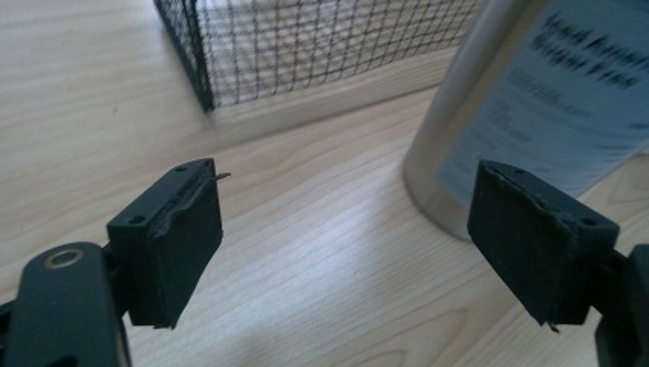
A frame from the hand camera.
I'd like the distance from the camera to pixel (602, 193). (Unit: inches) Approximately 8.7 in.
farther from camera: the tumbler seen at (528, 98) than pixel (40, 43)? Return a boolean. false
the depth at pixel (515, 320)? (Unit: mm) 164 mm or so.
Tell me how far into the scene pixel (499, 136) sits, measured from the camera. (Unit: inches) Roughly 5.3 in from the viewpoint.
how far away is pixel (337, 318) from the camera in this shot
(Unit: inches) 6.1 in.
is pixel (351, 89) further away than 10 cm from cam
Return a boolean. true
